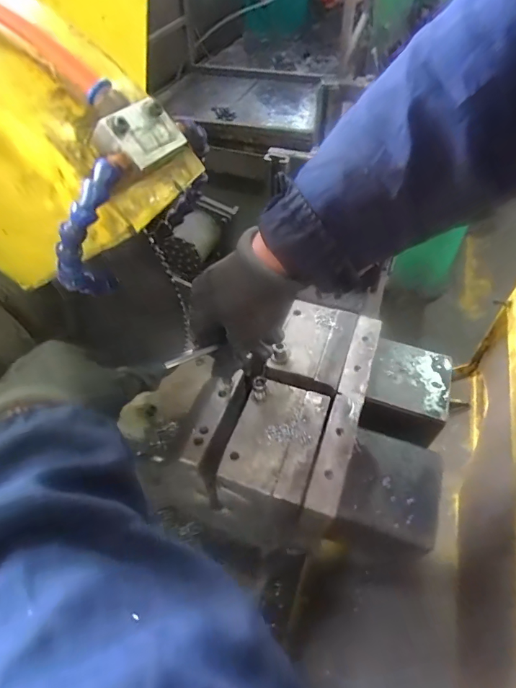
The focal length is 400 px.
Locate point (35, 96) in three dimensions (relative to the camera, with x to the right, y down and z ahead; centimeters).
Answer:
(-13.8, -15.4, 25.0)

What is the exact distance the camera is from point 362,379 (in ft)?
1.374

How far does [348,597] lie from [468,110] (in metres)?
0.718

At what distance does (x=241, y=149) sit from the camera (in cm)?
152.3

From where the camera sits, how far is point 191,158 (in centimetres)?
30.7

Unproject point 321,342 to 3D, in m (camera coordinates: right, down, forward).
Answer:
(0.073, -0.002, 0.463)

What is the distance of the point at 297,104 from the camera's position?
176.8 cm

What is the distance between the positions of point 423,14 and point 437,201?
6.777ft

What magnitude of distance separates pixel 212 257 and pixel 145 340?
74.7 cm

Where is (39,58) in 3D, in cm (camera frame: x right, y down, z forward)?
(-14.1, -18.4, 26.0)

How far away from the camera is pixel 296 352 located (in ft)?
1.491

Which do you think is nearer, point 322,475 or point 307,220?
point 307,220

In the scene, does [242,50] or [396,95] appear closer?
[396,95]

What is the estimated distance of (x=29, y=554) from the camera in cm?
14.9

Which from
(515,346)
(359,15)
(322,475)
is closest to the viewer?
(322,475)

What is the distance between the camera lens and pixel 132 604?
14.6 cm

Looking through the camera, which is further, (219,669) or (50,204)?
(50,204)

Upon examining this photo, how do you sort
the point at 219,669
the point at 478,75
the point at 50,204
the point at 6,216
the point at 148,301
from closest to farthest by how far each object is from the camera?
1. the point at 219,669
2. the point at 478,75
3. the point at 50,204
4. the point at 6,216
5. the point at 148,301

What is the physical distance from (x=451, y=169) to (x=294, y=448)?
0.864ft

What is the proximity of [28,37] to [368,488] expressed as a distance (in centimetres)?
42.1

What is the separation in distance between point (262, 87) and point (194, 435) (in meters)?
1.988

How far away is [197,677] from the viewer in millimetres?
125

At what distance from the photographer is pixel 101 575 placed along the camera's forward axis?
6.00 inches
